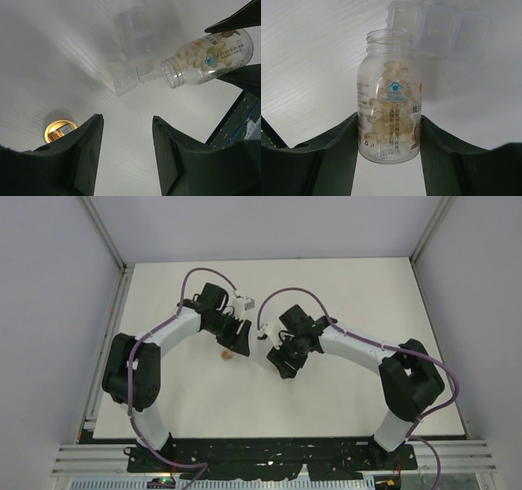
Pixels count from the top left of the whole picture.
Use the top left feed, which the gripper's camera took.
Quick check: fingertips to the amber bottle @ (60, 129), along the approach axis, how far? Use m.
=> 0.008 m
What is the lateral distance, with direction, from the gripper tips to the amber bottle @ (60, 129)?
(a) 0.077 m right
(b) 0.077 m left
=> (b) 0.077 m left
